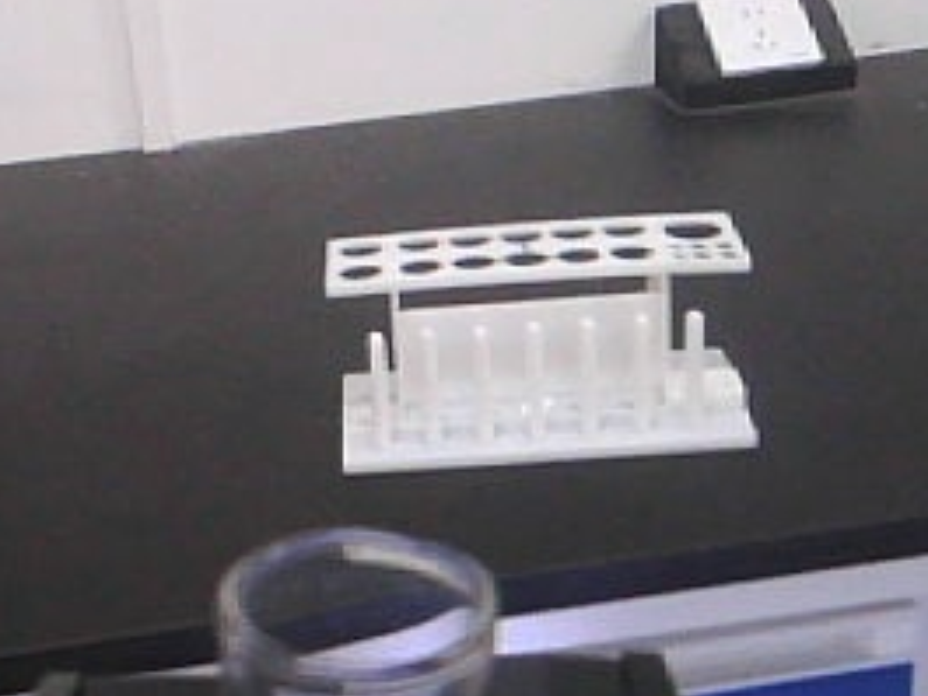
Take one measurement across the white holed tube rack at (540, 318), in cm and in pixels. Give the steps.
Physical span ≈ 13.0 cm
Edge pixels: (534, 221), (549, 458)
Apparent span = √((549 - 534)² + (458 - 221)²) = 237 px
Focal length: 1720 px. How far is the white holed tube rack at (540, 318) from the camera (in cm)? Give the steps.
Depth = focal length × physical span / apparent span = 1720 × 13.0 / 237 = 94.3 cm
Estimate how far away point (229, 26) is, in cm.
140.9
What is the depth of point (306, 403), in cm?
97.7
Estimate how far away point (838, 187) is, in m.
1.217
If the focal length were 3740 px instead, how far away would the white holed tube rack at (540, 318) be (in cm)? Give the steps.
Depth = focal length × physical span / apparent span = 3740 × 13.0 / 237 = 205.1 cm
